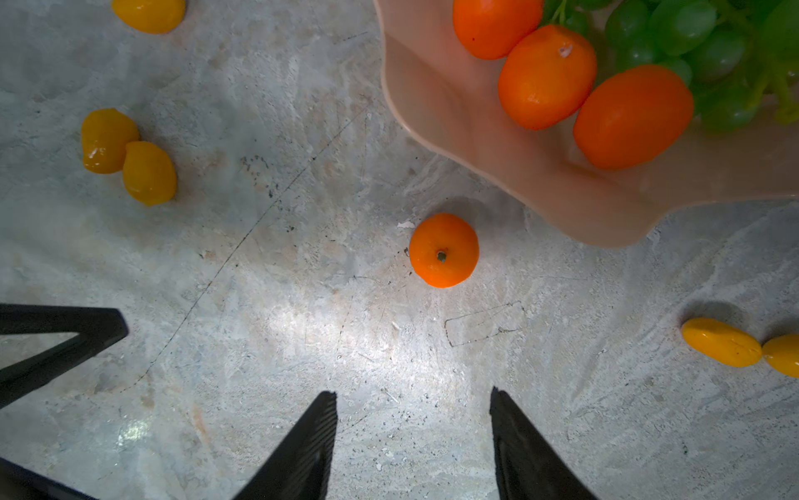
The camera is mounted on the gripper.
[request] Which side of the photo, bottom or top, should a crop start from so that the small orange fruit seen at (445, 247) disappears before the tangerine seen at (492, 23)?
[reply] Bottom.
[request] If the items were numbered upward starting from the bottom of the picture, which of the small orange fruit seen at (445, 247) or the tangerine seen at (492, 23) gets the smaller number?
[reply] The small orange fruit.
